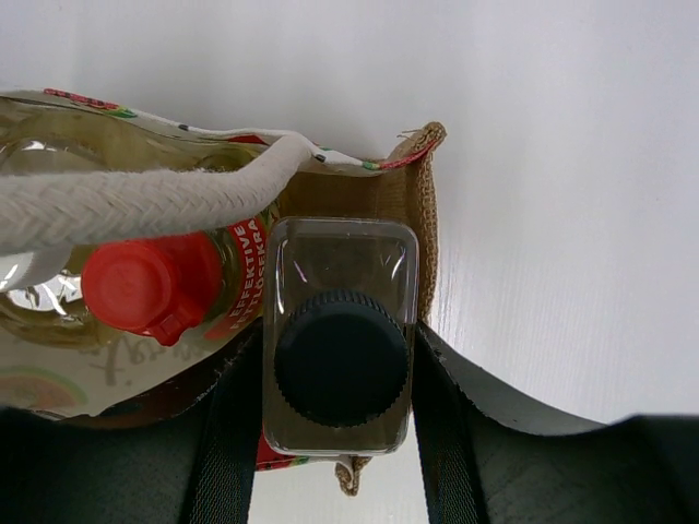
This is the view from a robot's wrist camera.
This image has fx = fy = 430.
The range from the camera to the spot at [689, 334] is 33 cm.
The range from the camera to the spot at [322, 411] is 10 cm.
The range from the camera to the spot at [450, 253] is 31 cm.
